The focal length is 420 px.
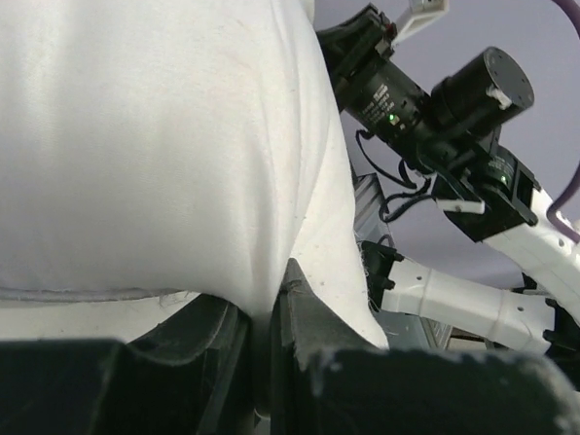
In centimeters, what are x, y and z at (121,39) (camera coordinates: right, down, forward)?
(-4.2, -4.4, 10.3)

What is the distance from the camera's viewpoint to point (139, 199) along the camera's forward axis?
105mm

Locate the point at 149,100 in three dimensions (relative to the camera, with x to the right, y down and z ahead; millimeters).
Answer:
(-34, -29, 102)

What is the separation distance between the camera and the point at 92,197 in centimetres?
10.5

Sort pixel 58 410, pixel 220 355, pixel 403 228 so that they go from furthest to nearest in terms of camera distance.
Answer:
pixel 403 228
pixel 220 355
pixel 58 410

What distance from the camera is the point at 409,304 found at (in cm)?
54.2

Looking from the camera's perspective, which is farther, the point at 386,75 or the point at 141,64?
the point at 386,75

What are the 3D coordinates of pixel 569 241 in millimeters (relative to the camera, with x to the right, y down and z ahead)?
(266, 23, 401)

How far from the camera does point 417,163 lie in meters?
0.385

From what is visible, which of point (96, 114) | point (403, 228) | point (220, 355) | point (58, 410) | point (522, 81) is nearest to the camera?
point (58, 410)

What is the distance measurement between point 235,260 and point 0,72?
75 mm

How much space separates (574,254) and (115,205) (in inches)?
16.87

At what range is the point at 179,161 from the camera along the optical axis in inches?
4.06

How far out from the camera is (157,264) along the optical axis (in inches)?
4.47

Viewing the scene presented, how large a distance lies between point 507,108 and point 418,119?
0.069m

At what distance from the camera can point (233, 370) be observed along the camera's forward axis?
7.4cm

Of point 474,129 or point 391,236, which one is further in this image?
point 391,236

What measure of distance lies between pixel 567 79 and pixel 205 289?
68.2 centimetres

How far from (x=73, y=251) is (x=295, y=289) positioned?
6.4 cm

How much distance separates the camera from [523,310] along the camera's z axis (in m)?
0.506

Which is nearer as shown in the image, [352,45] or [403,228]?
[352,45]

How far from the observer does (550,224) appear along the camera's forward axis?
1.299 feet

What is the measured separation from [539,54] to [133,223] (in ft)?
2.234
